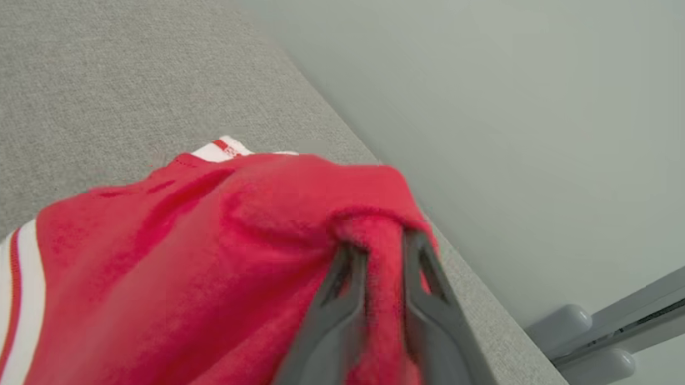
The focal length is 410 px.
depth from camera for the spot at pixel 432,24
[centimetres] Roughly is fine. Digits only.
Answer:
51
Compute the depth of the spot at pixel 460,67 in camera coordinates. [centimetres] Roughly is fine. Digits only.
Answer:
50
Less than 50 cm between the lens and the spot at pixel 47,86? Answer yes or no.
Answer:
Yes
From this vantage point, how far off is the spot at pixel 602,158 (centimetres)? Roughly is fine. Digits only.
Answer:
41
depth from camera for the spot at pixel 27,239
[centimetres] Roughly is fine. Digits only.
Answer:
18
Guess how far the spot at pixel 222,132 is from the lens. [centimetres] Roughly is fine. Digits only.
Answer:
28
